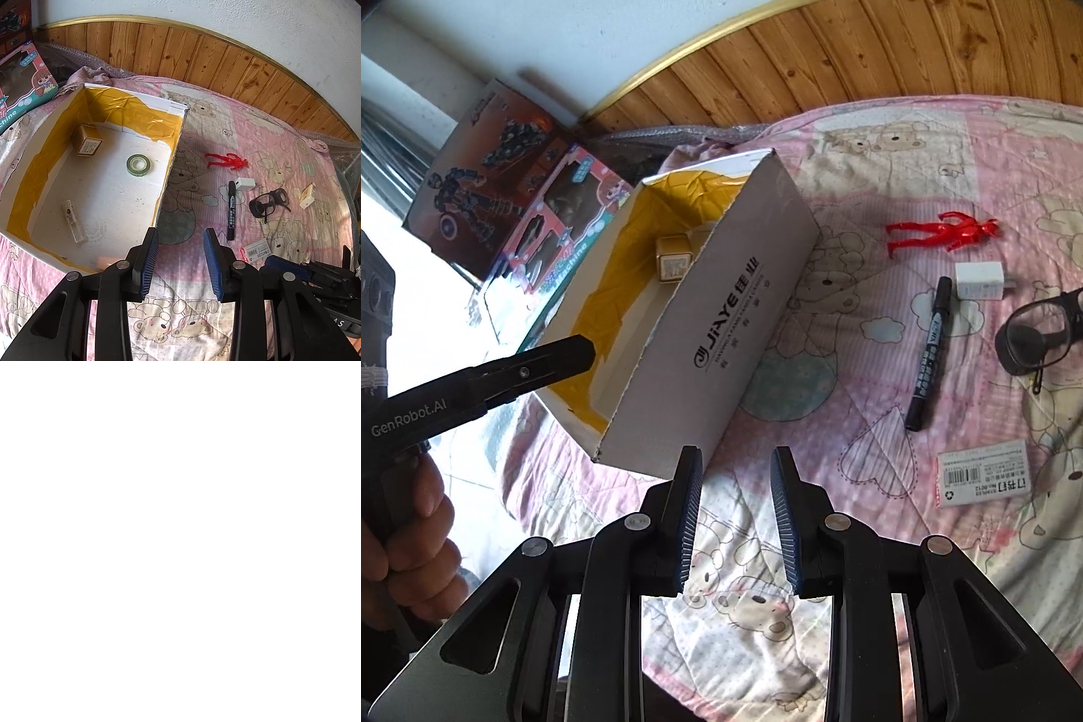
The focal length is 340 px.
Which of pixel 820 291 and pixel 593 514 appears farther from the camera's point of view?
pixel 593 514

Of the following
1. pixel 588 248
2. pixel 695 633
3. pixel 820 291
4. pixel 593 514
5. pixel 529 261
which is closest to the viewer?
pixel 695 633

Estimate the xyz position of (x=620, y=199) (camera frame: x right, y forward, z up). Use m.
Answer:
(-0.189, 0.569, 0.299)

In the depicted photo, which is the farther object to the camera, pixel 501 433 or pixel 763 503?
pixel 501 433

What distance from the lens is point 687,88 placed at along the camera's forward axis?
0.50 metres

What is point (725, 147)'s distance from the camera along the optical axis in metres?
0.59

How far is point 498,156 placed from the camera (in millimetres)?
590

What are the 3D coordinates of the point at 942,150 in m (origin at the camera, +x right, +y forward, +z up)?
(0.277, 0.306, 0.271)

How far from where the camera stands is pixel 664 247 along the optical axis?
0.42 meters

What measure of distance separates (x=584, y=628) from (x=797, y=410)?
0.26m

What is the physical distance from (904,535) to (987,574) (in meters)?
0.07

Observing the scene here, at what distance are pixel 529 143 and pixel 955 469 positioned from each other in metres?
0.96

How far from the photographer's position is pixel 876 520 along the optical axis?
21.1cm

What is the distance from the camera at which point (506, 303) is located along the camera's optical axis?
686 millimetres

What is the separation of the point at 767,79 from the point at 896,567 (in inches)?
25.57

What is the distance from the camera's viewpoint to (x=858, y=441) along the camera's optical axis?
24.7cm

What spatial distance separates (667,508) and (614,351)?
15.96 inches

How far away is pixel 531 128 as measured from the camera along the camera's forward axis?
0.58 m

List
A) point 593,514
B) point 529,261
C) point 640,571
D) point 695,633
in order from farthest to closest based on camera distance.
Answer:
point 529,261
point 593,514
point 695,633
point 640,571

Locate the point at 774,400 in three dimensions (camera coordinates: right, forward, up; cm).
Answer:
(4.7, 30.6, -3.5)

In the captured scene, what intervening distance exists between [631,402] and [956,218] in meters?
0.34

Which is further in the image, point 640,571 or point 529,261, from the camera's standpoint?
point 529,261

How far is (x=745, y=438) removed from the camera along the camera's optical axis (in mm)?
306
